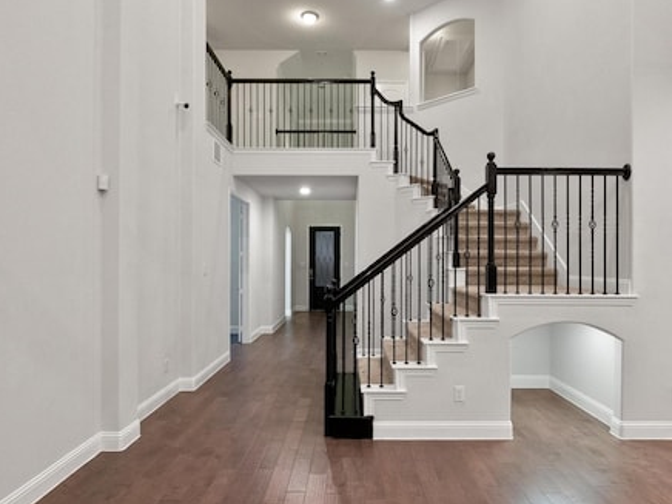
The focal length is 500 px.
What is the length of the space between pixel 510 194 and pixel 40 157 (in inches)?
215

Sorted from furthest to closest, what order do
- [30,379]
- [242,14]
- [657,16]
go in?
[242,14], [657,16], [30,379]

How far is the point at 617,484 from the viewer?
10.2ft

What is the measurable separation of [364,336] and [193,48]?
428cm

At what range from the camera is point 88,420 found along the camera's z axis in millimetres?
3528

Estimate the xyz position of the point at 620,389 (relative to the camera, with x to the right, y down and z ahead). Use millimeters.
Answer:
(2315, 1115, 4001)

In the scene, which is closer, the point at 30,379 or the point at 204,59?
the point at 30,379

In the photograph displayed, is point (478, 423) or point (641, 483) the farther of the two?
point (478, 423)

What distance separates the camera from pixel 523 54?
6.34 m

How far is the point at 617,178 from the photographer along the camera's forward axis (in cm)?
411

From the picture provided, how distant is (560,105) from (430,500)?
4182mm

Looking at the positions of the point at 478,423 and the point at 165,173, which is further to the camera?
the point at 165,173

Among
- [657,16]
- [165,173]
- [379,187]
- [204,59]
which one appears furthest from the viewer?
[379,187]

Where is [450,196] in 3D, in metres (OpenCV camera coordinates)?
(1.40, -0.68, 6.03)

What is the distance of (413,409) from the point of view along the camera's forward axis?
12.9 ft

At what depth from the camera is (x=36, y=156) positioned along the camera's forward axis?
287cm

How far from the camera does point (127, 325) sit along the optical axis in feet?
12.4

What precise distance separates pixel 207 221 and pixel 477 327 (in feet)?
11.3

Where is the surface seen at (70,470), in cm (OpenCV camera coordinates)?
(-170, 140, 327)

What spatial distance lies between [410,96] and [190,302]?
548 cm

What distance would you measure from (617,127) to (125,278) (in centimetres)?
416

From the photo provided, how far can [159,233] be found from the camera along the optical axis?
4662 mm

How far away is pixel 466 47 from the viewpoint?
382 inches
